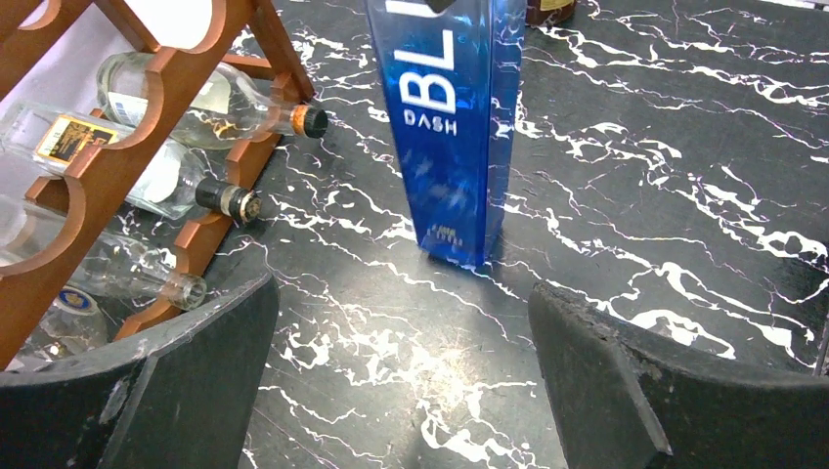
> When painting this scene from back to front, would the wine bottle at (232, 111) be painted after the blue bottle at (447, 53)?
no
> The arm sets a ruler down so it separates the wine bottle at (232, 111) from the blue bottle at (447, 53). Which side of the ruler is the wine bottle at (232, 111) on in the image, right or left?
left
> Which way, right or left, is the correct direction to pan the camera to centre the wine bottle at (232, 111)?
left
